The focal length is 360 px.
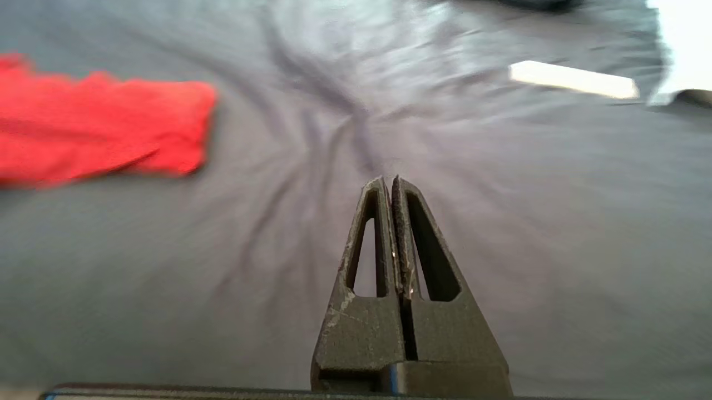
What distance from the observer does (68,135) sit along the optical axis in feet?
1.116

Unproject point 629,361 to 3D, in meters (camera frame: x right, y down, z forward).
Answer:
(0.197, 0.116, 0.256)

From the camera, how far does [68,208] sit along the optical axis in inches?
12.98

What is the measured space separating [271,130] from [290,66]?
0.168 m

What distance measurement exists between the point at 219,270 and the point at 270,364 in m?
0.089

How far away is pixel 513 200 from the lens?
34.3 centimetres

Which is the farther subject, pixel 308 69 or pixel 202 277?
pixel 308 69

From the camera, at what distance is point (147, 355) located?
283 millimetres

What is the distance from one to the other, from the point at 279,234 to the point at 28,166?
24.3 cm

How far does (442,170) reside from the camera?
0.371 meters

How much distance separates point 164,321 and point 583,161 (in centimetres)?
44.1

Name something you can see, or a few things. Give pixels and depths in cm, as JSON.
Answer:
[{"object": "red garment", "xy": [95, 130], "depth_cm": 33.8}]

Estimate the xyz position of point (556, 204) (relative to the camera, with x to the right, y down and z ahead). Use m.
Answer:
(0.191, 0.004, 0.341)

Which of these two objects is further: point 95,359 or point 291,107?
point 291,107

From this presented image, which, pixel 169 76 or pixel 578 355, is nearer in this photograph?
pixel 578 355

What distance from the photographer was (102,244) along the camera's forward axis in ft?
1.033

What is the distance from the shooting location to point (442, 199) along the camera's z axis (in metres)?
0.339

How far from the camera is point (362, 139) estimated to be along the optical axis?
15.50 inches
